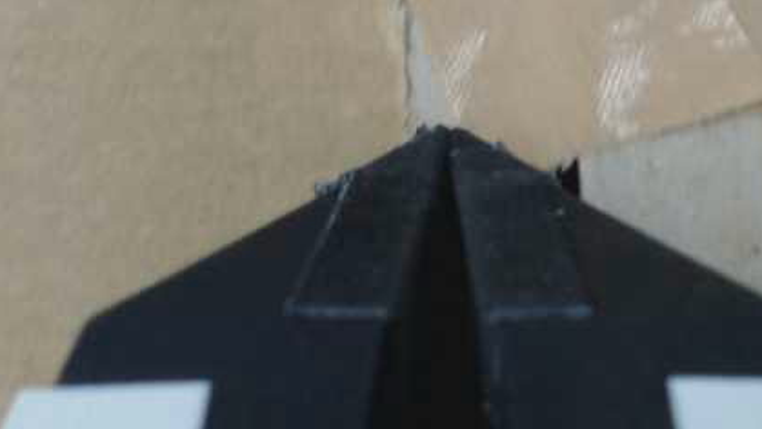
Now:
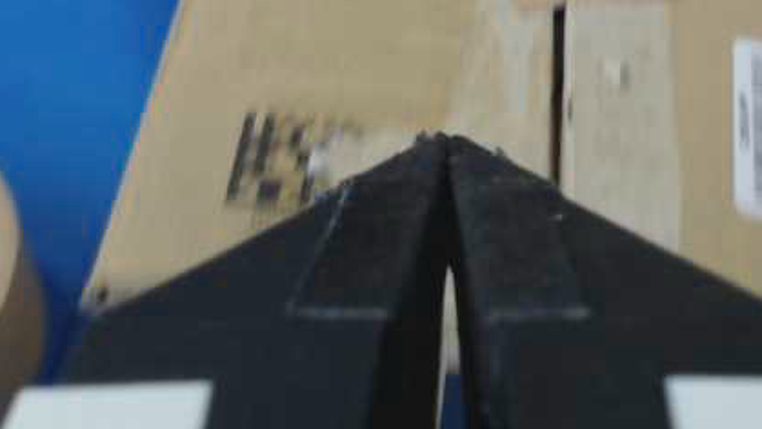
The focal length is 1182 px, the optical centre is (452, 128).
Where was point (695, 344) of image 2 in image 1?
on the gripper
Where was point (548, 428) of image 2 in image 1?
on the gripper
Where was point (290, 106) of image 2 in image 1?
out of view
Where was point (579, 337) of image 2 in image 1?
on the gripper
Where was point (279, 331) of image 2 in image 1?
on the gripper
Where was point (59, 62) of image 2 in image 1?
out of view
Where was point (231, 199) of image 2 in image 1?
out of view
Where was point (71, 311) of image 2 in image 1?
out of view
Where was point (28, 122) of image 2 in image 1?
out of view
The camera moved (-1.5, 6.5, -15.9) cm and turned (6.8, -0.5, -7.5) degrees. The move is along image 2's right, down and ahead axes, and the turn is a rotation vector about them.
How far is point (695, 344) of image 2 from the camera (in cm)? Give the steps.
Same point in image 1: it moves with the camera, so can't triangulate
Depth by eye ≈ 9.1 cm
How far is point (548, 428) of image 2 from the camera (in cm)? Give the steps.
Same point in image 1: it moves with the camera, so can't triangulate
Depth by eye ≈ 8.0 cm
